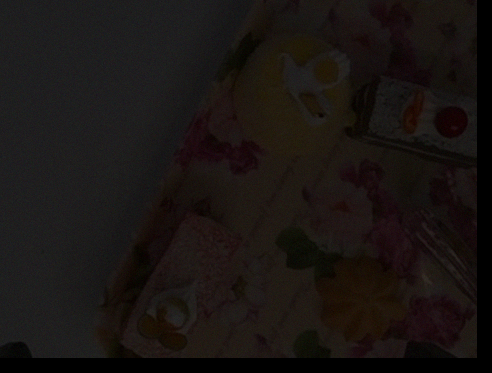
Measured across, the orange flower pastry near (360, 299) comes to 3.9 cm.
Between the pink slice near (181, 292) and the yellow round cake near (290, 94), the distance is 9.7 cm.
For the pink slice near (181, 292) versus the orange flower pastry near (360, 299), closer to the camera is the pink slice.
